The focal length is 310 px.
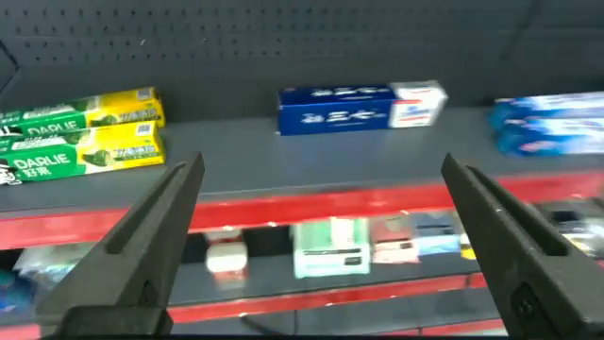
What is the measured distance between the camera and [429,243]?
0.762 meters

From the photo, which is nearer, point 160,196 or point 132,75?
point 160,196

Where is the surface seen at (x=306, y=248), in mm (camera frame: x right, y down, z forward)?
(10, 163, 702)

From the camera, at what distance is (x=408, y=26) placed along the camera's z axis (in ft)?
1.814

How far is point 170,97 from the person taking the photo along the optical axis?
47.9 cm

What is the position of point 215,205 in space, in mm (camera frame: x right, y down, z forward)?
(-99, 33, 358)

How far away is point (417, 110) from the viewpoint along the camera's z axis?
43.5 cm

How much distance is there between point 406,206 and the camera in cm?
40.5

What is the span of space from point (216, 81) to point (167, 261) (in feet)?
1.518

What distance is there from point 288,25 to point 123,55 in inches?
11.15

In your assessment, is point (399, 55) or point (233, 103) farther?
point (399, 55)

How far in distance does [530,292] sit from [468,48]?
65.7 centimetres

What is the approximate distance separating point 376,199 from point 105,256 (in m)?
0.343

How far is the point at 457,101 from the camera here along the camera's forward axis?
0.512m

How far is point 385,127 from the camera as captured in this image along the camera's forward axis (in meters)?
0.455

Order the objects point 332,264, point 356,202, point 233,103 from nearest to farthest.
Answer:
point 356,202 → point 233,103 → point 332,264

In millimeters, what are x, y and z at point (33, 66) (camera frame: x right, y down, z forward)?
(-445, -183, 514)

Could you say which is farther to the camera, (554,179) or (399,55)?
(399,55)

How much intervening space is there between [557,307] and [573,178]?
1.513 ft

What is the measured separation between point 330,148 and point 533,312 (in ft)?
1.158

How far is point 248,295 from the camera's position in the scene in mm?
705

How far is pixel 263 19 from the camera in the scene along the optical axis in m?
0.509

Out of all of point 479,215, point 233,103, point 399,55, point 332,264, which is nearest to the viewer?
point 479,215
